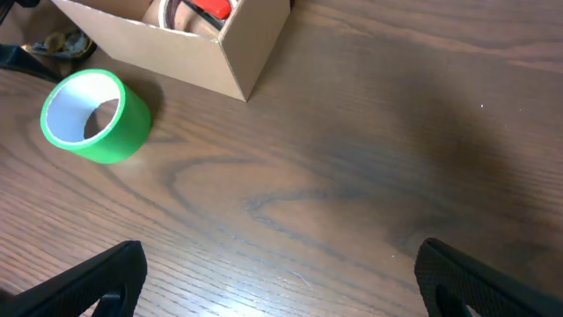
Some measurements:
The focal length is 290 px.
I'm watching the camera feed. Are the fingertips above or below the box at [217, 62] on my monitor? below
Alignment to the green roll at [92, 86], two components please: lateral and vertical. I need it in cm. 20.3 to the left, 1.3 up
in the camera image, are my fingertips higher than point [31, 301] yes
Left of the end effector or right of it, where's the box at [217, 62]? left
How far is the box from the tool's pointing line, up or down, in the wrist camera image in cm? 4.3 up
